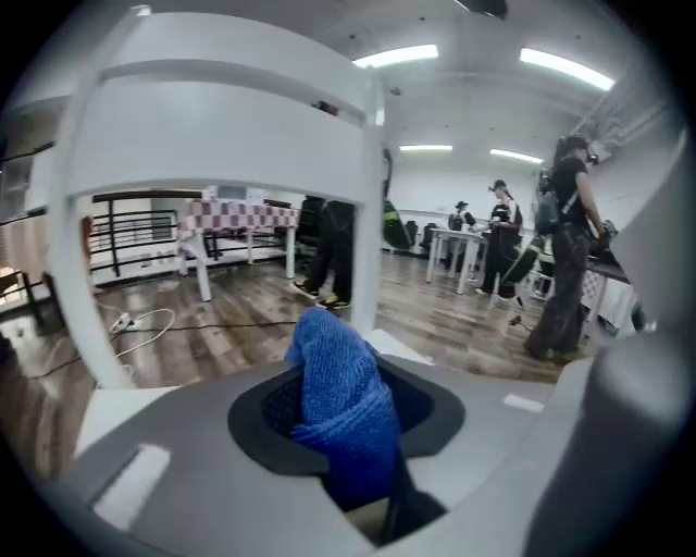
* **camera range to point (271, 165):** 12.0 cm
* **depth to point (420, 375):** 7.1 cm
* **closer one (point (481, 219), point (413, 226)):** point (481, 219)
